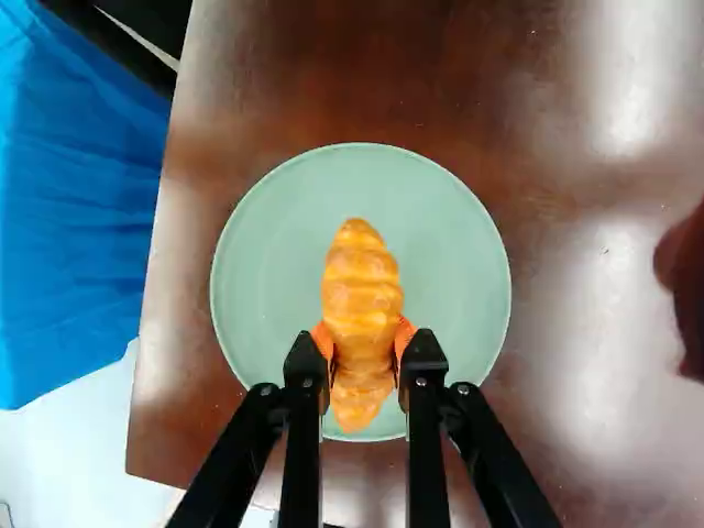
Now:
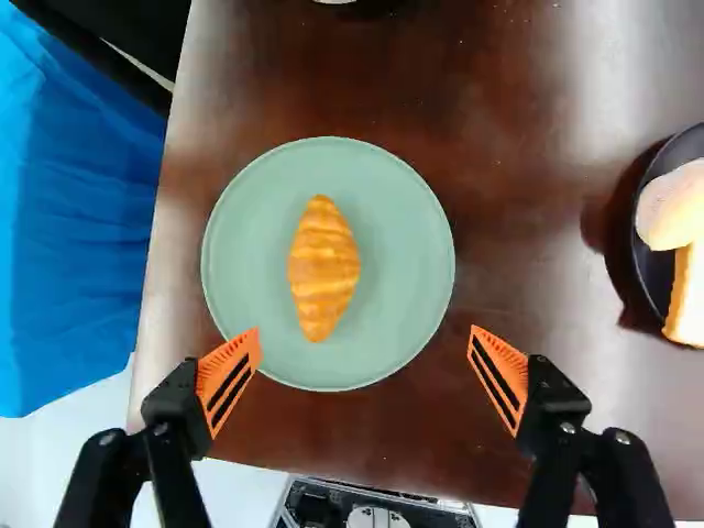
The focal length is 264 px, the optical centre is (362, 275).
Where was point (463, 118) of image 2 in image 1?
[529, 125]
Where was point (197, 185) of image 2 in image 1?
[205, 191]
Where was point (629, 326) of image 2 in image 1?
[688, 374]
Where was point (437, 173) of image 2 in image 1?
[492, 191]
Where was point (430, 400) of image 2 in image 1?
hidden
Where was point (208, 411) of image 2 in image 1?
moved
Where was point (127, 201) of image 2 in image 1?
[125, 185]
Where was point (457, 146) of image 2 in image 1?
[518, 160]
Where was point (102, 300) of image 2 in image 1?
[101, 290]
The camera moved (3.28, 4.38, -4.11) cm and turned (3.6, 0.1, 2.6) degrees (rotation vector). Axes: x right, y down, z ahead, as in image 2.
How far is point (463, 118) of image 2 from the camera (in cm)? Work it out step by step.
Match in image 1: (529, 125)
Lens distortion: small
Corrected for the turn = (529, 125) rotated by (-3.6, -0.1, -2.6) degrees = (516, 139)
Parallax in x = 516 - 463 = 53 px
Pixels from centre = 516 - 362 = 154 px
Depth = (focal length × move right - pixels from centre × move ahead) / parallax = (264 × 3.28 - 154 × (-4.11)) / 53 = (865.92 - (-632.94)) / 53 = 1498.86 / 53 = 28.3 cm
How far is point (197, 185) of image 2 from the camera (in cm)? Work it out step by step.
Match in image 1: (205, 191)
Lens distortion: small
Corrected for the turn = (205, 191) rotated by (-3.6, -0.1, -2.6) degrees = (204, 216)
Parallax in y = 216 - 185 = 31 px
Pixels from centre = 216 - 275 = -59 px
Depth = (focal length × move down - pixels from centre × move ahead) / parallax = (264 × 4.38 - (-59) × (-4.11)) / 31 = (1156.32 - 242.49) / 31 = 913.83 / 31 = 29.5 cm
